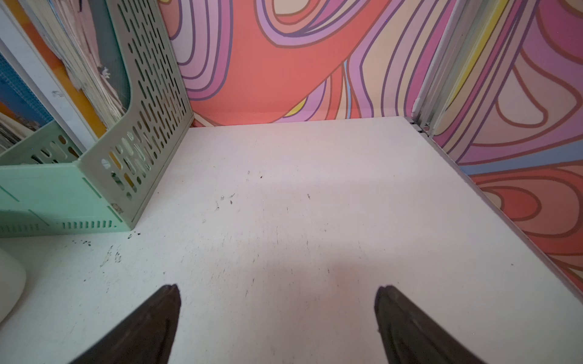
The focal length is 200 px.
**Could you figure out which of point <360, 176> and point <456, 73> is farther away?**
point <456, 73>

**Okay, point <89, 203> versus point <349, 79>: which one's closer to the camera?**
point <89, 203>

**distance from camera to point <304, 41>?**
0.342 m

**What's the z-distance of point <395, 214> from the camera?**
0.236 m

